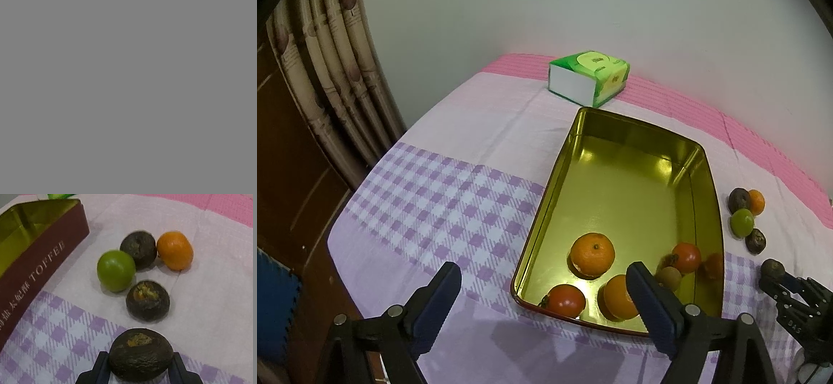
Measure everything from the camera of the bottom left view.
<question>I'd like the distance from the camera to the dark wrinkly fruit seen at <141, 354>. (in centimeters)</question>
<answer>10.3 centimeters.</answer>
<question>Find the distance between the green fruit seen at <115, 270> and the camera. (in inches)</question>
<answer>6.0 inches.</answer>
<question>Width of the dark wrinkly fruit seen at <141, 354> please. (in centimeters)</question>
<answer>4.0 centimeters.</answer>
